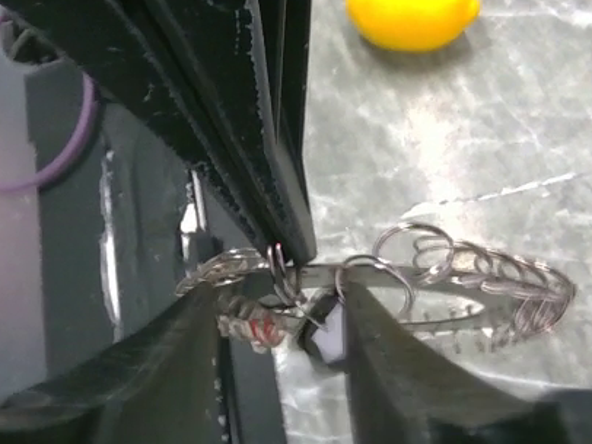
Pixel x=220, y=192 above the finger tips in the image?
yes
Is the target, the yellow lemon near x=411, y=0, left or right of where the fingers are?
right
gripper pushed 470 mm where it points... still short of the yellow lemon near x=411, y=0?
no
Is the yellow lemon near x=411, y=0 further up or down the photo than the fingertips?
up
